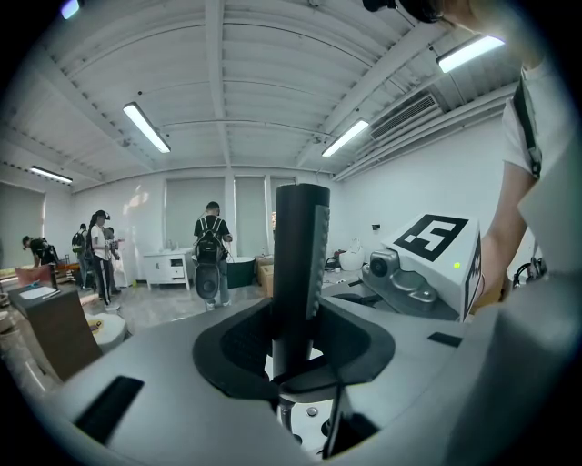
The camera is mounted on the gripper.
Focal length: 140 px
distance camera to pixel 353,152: 3788mm
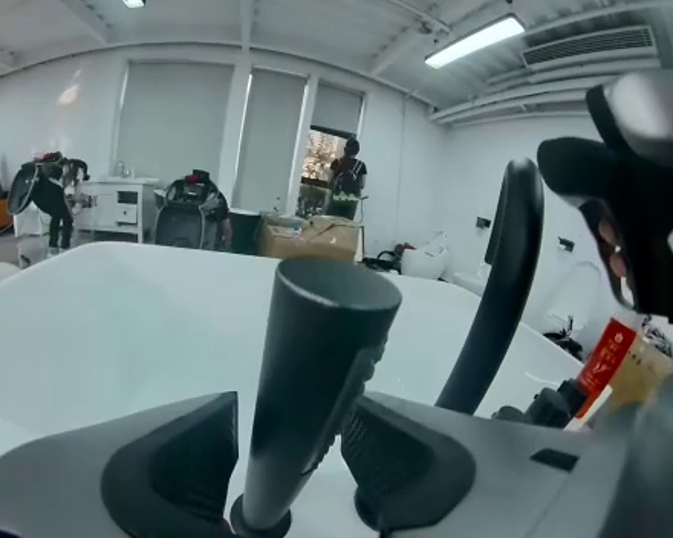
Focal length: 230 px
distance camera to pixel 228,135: 3256mm
